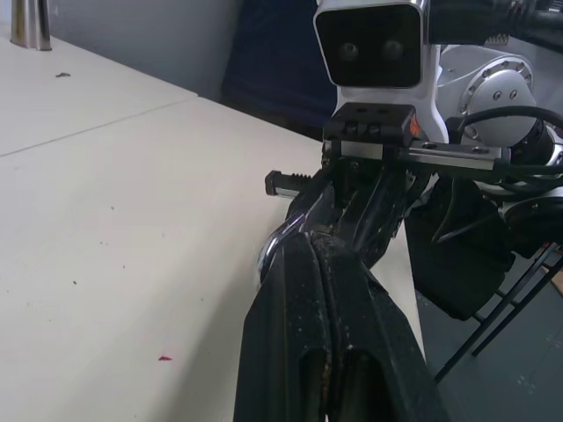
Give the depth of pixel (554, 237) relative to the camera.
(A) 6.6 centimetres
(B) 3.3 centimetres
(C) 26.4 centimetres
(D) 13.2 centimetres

C

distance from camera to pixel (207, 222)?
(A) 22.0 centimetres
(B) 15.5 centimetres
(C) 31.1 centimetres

C

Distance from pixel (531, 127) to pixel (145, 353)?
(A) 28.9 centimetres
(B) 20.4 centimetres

A

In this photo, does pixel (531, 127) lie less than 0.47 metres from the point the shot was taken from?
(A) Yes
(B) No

A

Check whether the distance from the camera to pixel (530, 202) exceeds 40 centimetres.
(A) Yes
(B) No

B

